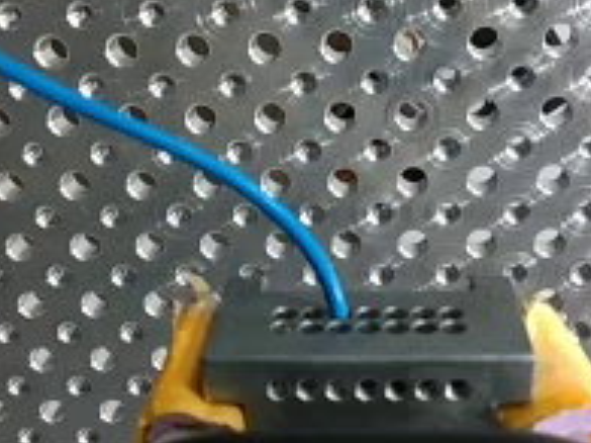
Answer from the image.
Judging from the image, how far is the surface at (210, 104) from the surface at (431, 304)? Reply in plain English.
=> Approximately 15.2 cm.
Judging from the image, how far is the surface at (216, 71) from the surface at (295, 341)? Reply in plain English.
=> Approximately 15.4 cm.
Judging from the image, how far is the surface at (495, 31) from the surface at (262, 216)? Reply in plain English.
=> Approximately 8.7 cm.
